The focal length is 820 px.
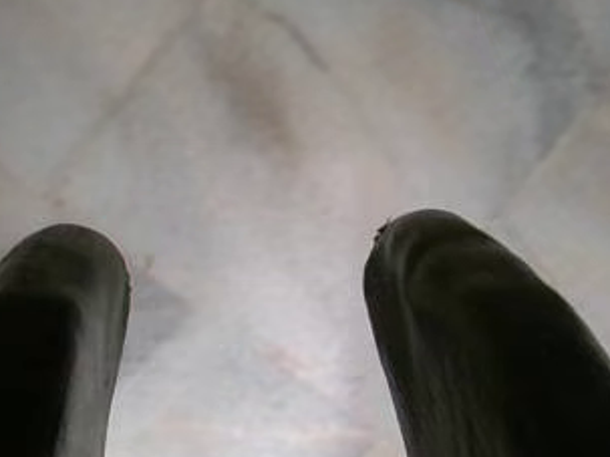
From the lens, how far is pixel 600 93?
0.672 metres

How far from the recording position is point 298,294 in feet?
2.056

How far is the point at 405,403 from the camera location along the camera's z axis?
0.293 feet

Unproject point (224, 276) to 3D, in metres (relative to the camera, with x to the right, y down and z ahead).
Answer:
(-0.063, 0.036, 0.613)

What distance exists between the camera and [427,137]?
64.3 cm

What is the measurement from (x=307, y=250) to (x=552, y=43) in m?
0.248

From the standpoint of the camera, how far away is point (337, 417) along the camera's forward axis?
0.637 metres

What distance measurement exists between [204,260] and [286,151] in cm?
10.3

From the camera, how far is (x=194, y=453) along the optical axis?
612mm

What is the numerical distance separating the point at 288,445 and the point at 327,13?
13.01 inches

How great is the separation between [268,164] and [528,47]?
22.0 centimetres

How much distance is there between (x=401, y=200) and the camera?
64.1cm

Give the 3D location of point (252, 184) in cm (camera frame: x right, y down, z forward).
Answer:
(-4.1, -3.4, 61.5)

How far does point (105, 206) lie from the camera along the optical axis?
0.590 metres

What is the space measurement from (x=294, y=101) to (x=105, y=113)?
141 millimetres

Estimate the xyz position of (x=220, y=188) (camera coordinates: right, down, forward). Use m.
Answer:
(-0.065, -0.031, 0.609)

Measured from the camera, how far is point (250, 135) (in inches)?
24.09

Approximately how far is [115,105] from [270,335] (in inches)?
8.16
